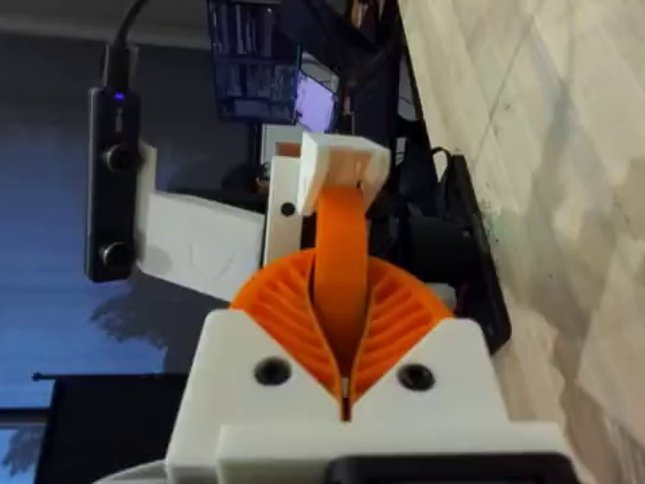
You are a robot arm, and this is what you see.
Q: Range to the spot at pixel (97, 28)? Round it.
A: About 201cm
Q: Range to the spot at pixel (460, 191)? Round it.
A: About 44cm
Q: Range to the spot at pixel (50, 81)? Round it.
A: About 204cm
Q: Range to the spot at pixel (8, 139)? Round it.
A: About 201cm
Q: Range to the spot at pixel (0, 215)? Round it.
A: About 198cm
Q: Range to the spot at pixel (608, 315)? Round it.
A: About 27cm
